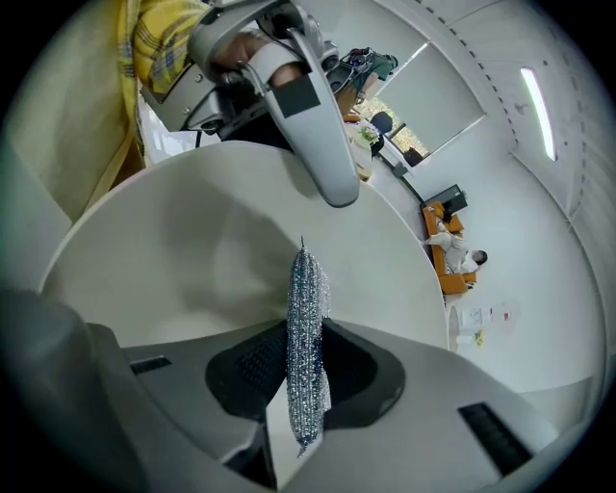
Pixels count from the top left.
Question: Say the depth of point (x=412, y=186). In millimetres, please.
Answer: Roughly 2845 mm from the viewpoint.

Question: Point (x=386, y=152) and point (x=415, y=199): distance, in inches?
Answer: approx 48.6 in

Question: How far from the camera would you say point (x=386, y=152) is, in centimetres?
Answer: About 263.1 cm.

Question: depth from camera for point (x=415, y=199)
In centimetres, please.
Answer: About 279.5 cm.

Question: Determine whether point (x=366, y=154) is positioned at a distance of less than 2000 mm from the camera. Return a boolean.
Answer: true

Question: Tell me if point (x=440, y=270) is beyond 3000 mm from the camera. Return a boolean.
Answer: false

